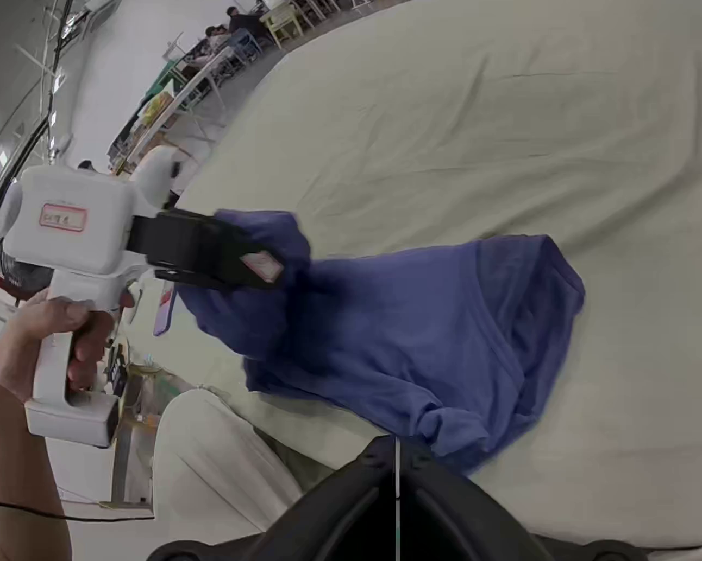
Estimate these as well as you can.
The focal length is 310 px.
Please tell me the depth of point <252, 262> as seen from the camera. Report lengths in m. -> approx. 0.232 m
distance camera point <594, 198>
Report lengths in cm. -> approx. 25.1 cm
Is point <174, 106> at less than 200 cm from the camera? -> yes
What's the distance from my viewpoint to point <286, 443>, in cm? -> approx. 34.1 cm
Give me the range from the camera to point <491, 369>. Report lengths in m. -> approx. 0.226 m
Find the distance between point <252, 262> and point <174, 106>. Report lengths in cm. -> approx. 118.0 cm
